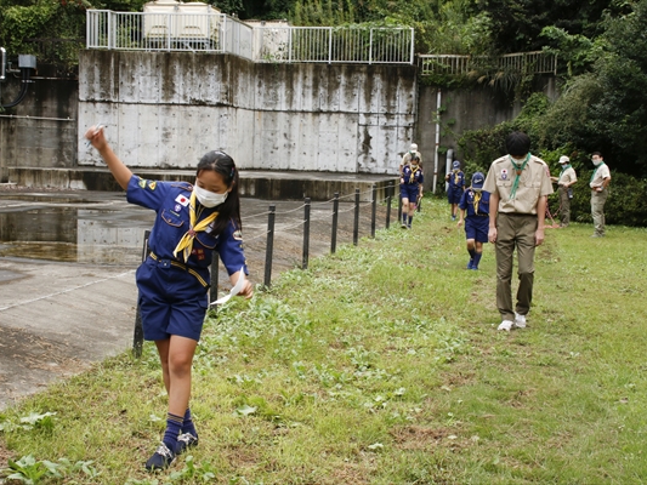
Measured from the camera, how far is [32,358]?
23.3 ft

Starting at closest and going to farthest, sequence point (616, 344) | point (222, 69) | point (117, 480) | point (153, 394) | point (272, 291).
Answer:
point (117, 480), point (153, 394), point (616, 344), point (272, 291), point (222, 69)

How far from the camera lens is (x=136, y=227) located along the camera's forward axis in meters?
16.6

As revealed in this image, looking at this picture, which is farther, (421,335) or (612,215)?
(612,215)

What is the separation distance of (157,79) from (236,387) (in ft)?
74.2

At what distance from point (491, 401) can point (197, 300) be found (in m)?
2.55

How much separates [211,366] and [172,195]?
247cm

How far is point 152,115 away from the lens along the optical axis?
27.8 m

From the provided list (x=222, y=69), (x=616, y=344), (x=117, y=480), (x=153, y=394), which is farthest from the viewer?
(x=222, y=69)

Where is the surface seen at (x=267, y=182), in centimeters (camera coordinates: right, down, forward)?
(-162, -175, 2489)

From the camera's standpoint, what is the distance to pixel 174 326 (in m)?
5.03

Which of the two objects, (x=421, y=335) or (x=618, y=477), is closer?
(x=618, y=477)

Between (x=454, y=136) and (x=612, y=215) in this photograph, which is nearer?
(x=612, y=215)

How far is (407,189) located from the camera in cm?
1944

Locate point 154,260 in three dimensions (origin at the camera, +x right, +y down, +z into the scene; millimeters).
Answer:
(-1002, 105, 5082)

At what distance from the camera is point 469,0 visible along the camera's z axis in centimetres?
3276

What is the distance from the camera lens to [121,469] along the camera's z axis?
4.92 m

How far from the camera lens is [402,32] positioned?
30038 mm

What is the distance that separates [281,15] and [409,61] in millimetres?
11216

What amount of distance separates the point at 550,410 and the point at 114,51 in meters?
24.2

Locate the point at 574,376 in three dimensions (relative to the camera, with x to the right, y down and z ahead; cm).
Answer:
(211, 113, 721)

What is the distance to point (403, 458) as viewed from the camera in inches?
204

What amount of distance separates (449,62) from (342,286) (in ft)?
67.7
